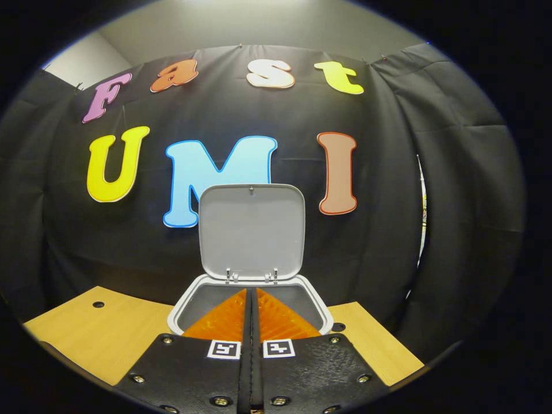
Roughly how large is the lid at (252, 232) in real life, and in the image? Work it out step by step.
Physical size ≈ 18.4 cm
Edges: (199, 232), (304, 232)
Size in the image = 304 − 199 = 105 px
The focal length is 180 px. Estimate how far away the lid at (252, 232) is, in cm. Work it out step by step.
Depth = focal length × physical size ÷ size in the image = 180 × 18.4 ÷ 105 = 31.5 cm
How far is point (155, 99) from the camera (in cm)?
50.0
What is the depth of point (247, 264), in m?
0.324
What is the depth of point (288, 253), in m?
0.315
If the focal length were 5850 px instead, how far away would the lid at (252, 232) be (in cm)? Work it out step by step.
Depth = focal length × physical size ÷ size in the image = 5850 × 18.4 ÷ 105 = 1025.1 cm
